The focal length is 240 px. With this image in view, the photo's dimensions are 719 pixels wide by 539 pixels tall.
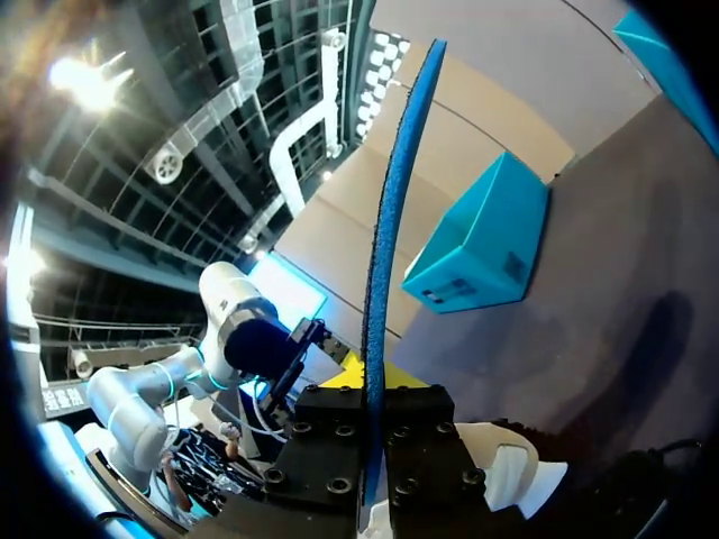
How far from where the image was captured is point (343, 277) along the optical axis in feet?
6.66

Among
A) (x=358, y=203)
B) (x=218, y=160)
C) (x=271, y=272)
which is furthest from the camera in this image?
(x=218, y=160)

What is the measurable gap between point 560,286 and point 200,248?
654.5 centimetres

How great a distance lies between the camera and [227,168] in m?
3.89

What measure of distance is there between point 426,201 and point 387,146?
27.53 inches

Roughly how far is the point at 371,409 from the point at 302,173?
6.73 m

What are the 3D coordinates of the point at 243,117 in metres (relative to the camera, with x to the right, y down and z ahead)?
(-2.560, -3.075, 3.272)

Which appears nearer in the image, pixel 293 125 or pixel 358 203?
pixel 358 203

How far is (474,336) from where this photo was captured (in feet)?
1.37

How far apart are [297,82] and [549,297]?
5.59 meters

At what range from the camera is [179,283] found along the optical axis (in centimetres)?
410.5

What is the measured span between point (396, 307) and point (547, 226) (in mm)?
1742

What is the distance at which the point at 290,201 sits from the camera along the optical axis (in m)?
5.60

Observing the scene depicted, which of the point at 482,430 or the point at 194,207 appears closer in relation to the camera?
the point at 482,430

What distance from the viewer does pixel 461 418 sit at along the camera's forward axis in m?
0.29

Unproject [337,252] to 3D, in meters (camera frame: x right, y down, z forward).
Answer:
(-0.334, -0.212, 2.052)

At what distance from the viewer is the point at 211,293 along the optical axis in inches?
12.90

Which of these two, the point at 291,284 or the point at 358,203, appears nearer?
the point at 291,284

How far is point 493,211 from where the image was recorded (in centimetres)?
35.9

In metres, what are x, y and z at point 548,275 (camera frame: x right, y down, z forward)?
(0.273, -0.001, 0.301)

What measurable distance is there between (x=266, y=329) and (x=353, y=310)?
1.79 meters

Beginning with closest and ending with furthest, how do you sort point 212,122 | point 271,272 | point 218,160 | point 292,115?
point 271,272
point 212,122
point 218,160
point 292,115

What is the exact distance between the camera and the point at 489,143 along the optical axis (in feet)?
5.63
